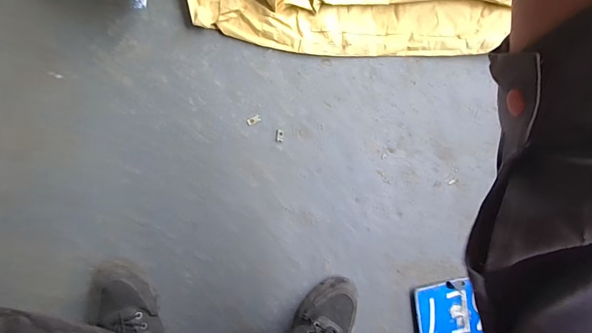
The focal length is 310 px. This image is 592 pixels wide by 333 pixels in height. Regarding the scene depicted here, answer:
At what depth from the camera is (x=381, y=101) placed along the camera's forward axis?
0.63 m

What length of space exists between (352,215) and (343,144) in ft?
0.47

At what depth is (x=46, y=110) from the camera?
53.5 cm

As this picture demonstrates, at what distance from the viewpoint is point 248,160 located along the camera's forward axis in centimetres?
57.8

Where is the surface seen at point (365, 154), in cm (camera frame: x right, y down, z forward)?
(14.0, -2.4, 62.3)

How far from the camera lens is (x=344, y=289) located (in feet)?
1.86

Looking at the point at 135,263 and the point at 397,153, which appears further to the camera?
the point at 397,153

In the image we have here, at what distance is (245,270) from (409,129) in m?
0.43

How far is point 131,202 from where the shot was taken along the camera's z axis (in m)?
0.55

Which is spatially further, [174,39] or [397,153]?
[397,153]

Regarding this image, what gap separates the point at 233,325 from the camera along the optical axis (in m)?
0.57

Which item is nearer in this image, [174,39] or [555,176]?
[555,176]

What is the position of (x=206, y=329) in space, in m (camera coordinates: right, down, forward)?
(-0.162, 0.293, 0.559)

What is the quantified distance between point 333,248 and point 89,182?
1.493ft

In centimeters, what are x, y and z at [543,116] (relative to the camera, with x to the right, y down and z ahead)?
(12.0, -2.4, 15.0)

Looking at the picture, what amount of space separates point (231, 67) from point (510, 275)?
529 mm

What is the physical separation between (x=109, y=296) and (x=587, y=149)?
0.60m

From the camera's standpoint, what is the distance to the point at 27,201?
527mm

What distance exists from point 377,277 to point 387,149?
0.855 feet

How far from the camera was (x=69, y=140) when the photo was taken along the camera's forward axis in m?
0.54

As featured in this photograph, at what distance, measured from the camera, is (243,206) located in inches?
22.78
